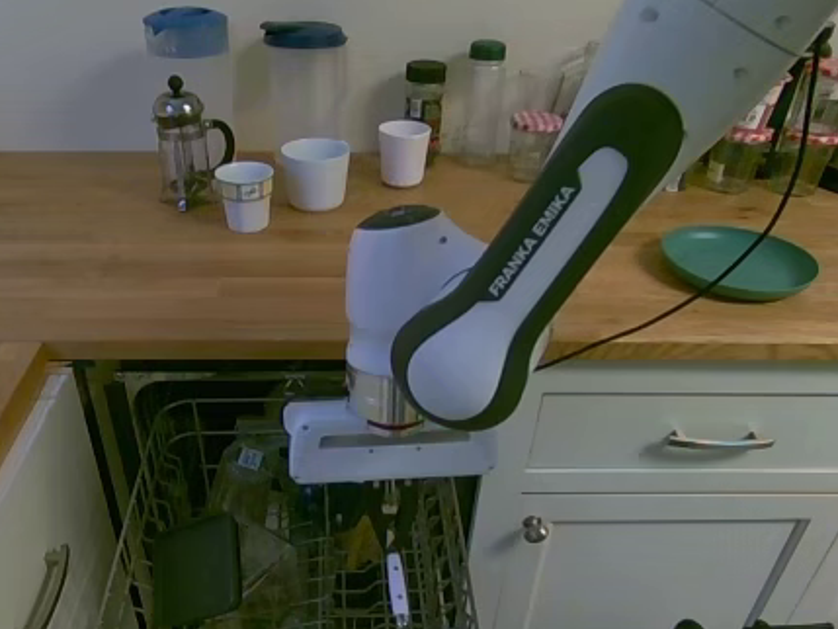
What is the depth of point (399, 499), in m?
0.768
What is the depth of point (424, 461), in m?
0.738
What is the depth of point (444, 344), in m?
0.534
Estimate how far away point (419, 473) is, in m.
0.745
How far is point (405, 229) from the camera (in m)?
0.608
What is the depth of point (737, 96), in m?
0.461
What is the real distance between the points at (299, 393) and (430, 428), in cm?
12.6
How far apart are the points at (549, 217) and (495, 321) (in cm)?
7.4
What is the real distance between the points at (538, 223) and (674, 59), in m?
0.117
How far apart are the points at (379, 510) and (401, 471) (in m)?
0.055
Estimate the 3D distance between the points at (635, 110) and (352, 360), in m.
0.305
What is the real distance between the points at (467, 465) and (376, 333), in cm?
17.7
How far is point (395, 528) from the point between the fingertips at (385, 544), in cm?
3.2
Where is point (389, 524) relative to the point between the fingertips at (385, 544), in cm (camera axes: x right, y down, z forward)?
0.2, -2.4, -2.7
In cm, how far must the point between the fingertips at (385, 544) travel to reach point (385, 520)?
4.1
